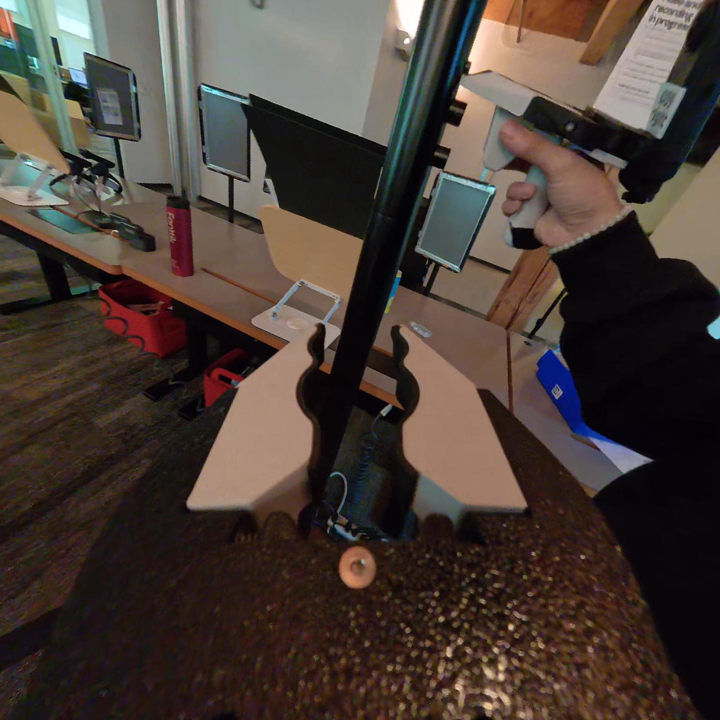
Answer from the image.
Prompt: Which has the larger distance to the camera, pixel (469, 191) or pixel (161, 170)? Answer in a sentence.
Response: Between pixel (469, 191) and pixel (161, 170), the one lying at greater depth is pixel (161, 170).

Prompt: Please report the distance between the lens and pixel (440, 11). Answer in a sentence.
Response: From the lens, pixel (440, 11) is about 23.9 cm away.

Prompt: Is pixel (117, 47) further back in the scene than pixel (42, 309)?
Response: Yes

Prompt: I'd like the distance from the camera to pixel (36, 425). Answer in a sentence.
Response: The z-distance from the camera to pixel (36, 425) is 119.3 cm.

